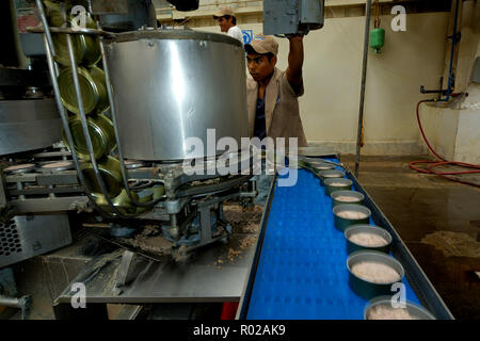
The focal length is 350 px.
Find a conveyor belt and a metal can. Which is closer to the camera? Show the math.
Conveyor belt: at (302, 261), depth ≈ 77.6 cm
Metal can: at (96, 136), depth ≈ 67.6 cm
Depths: 67.6 < 77.6
Closer: metal can
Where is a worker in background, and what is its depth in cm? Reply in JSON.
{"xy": [273, 96], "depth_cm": 185.7}
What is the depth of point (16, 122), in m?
0.98
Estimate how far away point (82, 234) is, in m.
1.11
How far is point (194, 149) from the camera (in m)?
0.82
